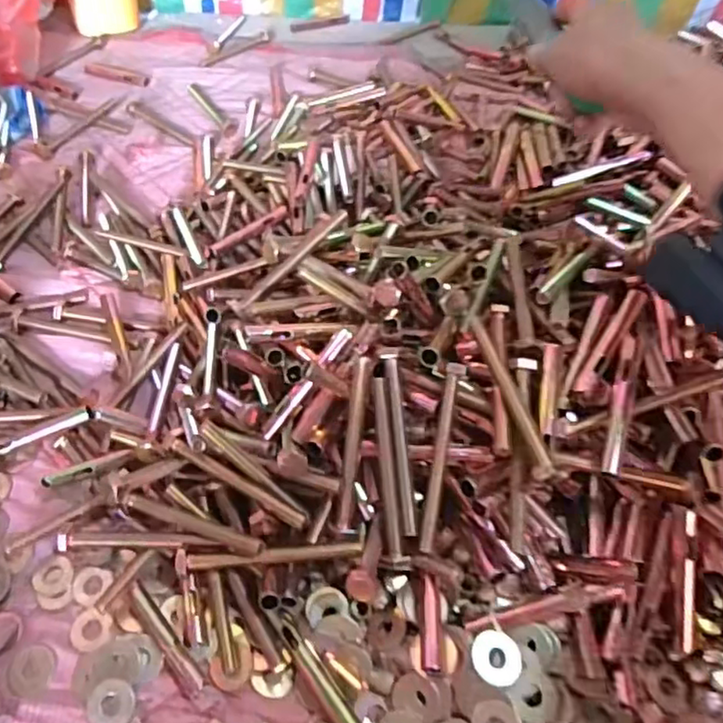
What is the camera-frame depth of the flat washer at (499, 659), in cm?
32.3
